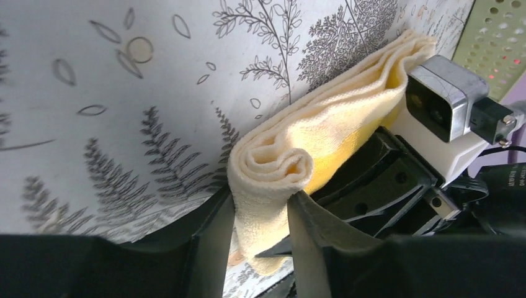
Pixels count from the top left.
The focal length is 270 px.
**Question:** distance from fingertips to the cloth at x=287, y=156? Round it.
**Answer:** Looks like 3 centimeters.

